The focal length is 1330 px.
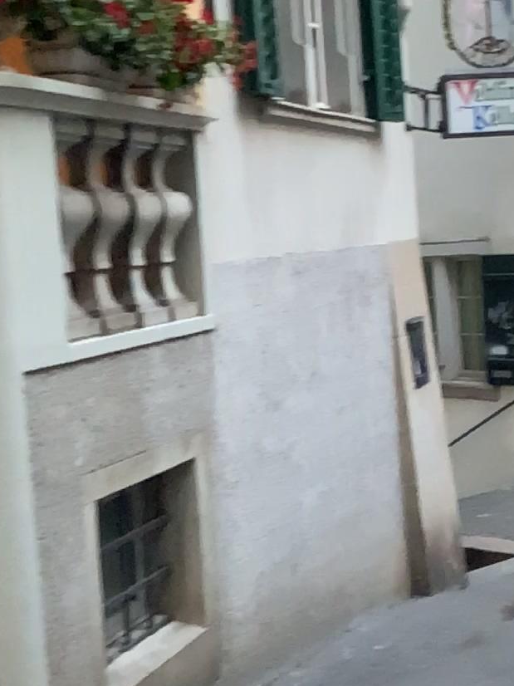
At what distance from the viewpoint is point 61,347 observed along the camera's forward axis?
4405 millimetres

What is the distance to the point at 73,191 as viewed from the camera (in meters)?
4.80

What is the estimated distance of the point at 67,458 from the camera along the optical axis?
4.45 meters

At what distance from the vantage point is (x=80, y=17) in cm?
441
